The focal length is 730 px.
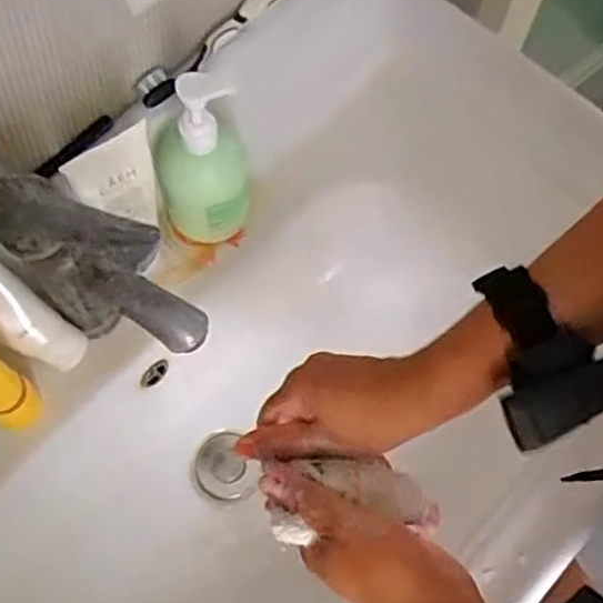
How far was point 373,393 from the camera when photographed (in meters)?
0.404

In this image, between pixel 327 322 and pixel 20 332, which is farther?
pixel 327 322

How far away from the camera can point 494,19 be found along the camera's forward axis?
2.591 feet

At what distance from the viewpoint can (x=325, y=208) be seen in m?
0.641

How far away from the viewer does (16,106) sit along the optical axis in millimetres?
498

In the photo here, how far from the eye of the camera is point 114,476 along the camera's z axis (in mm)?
622

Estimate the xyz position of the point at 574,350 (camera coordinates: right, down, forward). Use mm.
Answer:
(138, 25, 366)

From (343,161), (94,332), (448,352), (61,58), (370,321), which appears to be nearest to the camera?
(448,352)

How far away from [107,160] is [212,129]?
8.0 centimetres

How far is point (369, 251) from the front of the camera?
66.9cm

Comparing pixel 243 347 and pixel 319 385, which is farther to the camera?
pixel 243 347

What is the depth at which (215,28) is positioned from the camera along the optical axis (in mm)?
597

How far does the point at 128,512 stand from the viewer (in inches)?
24.15

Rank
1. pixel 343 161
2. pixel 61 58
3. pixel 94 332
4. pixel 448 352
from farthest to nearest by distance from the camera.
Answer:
pixel 343 161
pixel 94 332
pixel 61 58
pixel 448 352

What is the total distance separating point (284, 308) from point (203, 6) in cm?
25.4

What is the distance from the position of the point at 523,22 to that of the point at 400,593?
0.656m

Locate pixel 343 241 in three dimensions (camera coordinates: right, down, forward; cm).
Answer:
(3.8, -5.2, 66.1)

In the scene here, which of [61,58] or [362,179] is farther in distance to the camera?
[362,179]

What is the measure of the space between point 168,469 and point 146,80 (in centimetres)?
32.4

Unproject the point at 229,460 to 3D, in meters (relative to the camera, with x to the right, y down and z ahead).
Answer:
(-0.066, 0.147, 0.656)

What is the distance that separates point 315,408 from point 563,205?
365mm

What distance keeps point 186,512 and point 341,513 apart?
0.955ft

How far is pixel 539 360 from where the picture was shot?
0.369 metres
